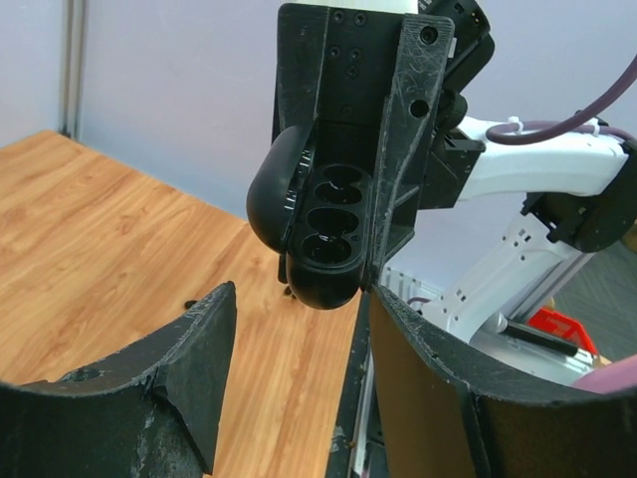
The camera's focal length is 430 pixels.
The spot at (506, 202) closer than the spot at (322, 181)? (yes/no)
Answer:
no
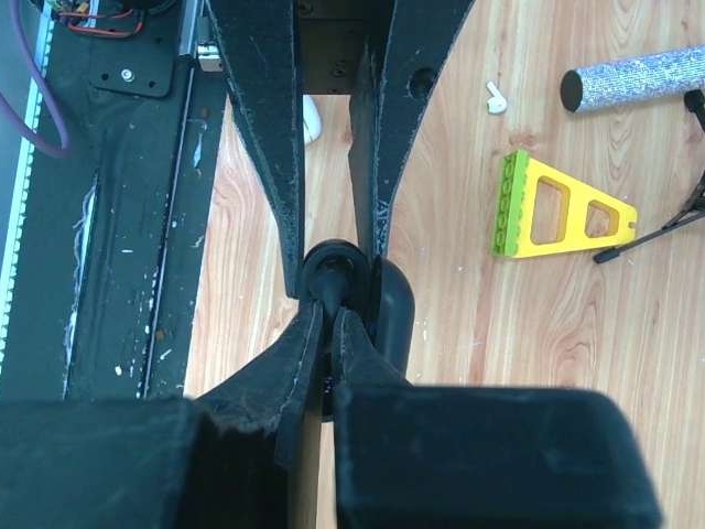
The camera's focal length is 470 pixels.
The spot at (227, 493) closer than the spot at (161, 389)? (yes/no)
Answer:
yes
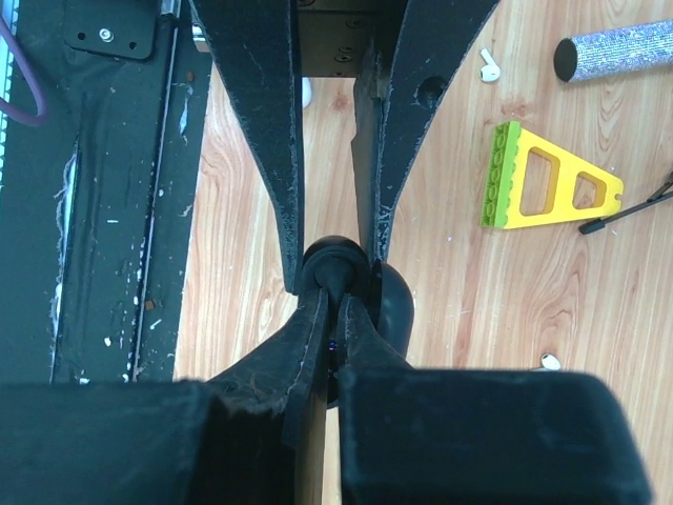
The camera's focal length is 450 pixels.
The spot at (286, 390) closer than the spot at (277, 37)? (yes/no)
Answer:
yes
